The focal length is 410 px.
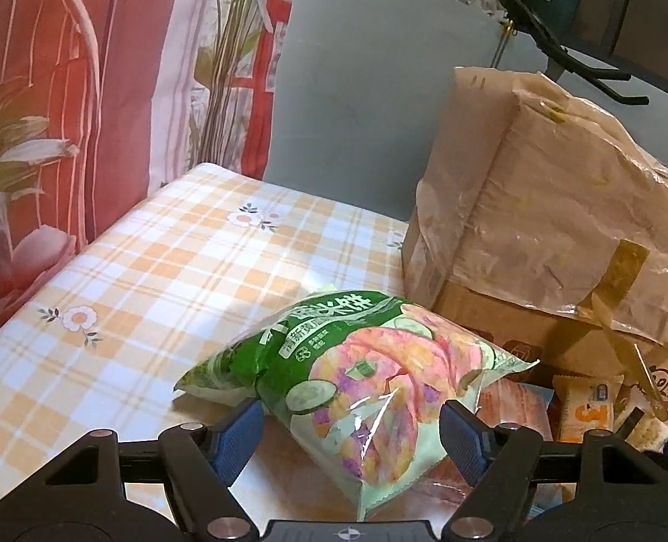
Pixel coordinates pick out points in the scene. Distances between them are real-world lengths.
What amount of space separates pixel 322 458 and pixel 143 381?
0.154 m

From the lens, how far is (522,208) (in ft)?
0.756

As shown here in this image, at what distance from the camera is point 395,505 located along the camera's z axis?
0.684ft

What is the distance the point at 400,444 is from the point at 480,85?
0.823 ft

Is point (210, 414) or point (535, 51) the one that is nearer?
point (210, 414)

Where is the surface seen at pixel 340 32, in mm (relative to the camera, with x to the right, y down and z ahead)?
(12, -714, 1083)

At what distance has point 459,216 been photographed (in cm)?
25.8

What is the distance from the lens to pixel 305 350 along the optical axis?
0.179m

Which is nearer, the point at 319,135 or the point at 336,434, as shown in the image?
the point at 336,434

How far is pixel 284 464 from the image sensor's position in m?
0.220

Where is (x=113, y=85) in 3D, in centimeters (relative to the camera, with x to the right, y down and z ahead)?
(-23.0, -19.8, 35.6)

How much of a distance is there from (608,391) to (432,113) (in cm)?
144.4

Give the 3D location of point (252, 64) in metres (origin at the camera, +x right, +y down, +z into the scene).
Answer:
(-0.145, -0.367, 0.659)

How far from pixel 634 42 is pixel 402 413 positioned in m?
1.814

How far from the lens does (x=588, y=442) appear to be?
0.078 meters

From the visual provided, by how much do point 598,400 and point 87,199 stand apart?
1.681 ft

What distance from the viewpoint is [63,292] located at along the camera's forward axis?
0.291 metres

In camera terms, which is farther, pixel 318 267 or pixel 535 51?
pixel 535 51

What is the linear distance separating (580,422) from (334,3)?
1189 mm

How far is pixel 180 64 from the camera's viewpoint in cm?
46.5

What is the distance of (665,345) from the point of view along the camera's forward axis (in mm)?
259

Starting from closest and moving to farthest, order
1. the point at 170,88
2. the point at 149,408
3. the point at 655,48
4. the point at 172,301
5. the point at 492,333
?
1. the point at 149,408
2. the point at 492,333
3. the point at 172,301
4. the point at 170,88
5. the point at 655,48

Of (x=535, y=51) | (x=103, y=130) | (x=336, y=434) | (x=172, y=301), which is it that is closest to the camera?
(x=336, y=434)
